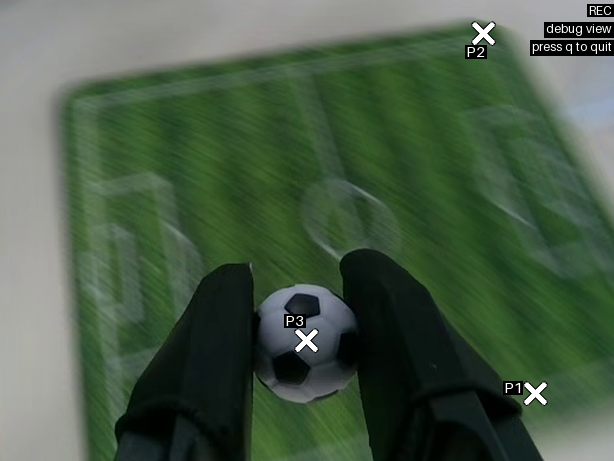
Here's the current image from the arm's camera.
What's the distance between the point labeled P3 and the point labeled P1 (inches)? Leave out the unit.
5.4
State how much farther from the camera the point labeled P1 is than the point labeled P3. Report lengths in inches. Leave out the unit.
3.8
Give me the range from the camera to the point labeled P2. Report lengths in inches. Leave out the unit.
10.3
